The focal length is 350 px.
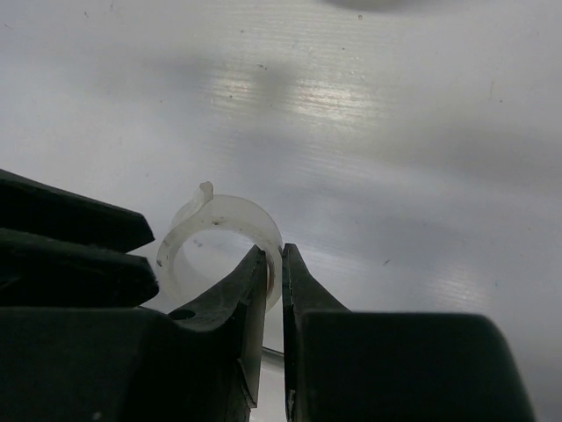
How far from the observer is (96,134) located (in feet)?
1.036

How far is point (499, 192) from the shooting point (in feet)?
0.775

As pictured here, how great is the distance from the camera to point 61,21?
11.81 inches

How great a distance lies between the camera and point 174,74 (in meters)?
0.282

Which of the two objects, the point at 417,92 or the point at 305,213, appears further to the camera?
the point at 305,213

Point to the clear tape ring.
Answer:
(230, 211)

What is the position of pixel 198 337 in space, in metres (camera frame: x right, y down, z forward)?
(-0.011, 0.016, 0.043)

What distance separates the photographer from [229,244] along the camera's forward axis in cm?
30.2

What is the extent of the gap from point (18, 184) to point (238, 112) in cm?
17.7

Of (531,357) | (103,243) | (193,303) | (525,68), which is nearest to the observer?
(193,303)

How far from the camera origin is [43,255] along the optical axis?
0.094m

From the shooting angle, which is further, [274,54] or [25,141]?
[25,141]

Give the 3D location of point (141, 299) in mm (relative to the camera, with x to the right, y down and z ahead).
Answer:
(-47, 29, 110)

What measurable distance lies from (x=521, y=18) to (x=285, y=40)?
15.2cm

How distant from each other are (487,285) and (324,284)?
122 millimetres

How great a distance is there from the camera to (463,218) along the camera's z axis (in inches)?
9.69

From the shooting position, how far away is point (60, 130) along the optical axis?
12.83 inches

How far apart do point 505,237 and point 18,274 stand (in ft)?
0.890
